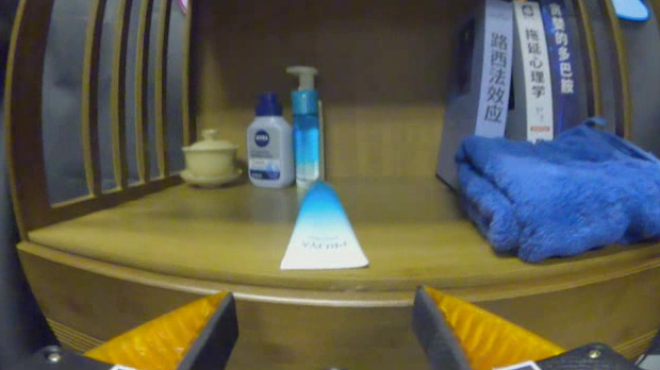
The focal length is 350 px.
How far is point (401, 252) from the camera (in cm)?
21.8
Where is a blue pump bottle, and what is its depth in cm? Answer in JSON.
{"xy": [304, 124], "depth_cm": 46.3}
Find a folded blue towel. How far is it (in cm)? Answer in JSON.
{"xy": [577, 191], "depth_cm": 16.7}
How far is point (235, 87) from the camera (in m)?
0.54
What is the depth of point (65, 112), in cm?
51.7
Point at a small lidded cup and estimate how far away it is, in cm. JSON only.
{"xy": [211, 158], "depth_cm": 45.6}
